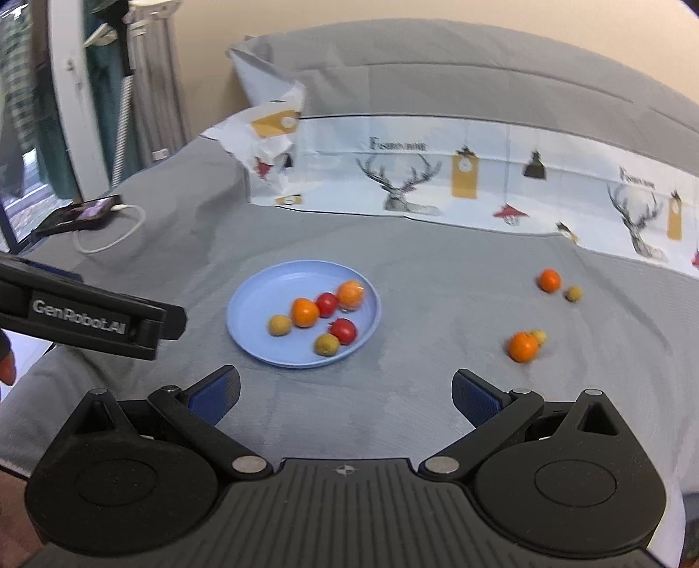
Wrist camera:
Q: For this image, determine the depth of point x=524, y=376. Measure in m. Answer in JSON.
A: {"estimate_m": 0.33}
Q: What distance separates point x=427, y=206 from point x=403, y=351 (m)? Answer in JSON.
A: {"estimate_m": 0.40}
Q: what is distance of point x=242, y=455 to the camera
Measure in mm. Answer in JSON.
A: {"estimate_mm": 61}
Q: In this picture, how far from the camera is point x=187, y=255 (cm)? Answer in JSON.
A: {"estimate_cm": 48}
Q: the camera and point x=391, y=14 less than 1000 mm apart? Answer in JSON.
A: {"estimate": true}
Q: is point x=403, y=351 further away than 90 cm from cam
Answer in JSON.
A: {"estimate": false}
